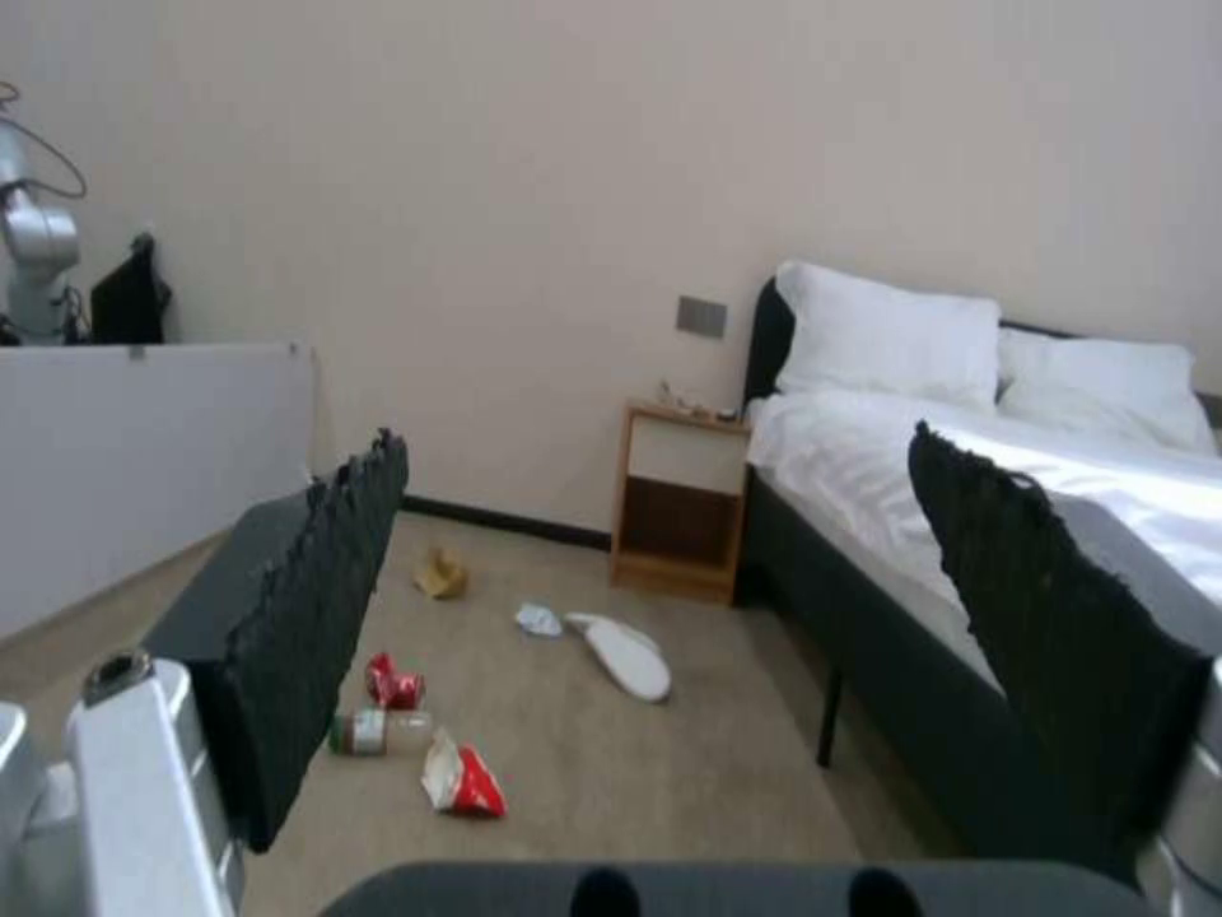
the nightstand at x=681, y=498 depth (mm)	2003
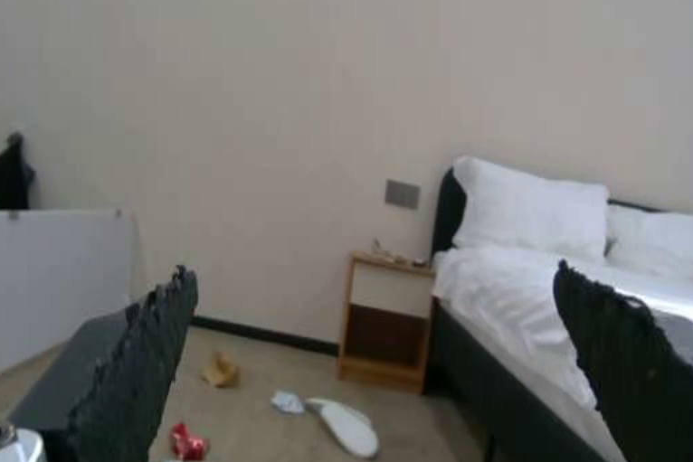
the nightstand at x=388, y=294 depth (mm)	1975
